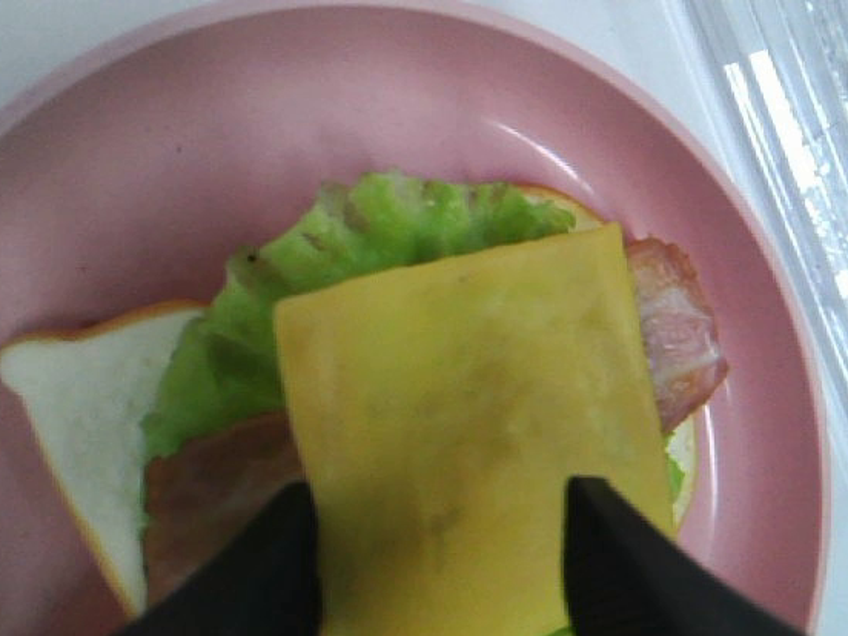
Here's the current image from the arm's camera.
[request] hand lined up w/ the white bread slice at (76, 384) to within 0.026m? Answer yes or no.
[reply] No.
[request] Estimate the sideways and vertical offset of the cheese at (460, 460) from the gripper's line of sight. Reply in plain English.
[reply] I'd say 0.004m to the right and 0.006m up.
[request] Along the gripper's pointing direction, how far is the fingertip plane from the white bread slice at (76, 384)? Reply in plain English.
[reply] It's 0.019m.
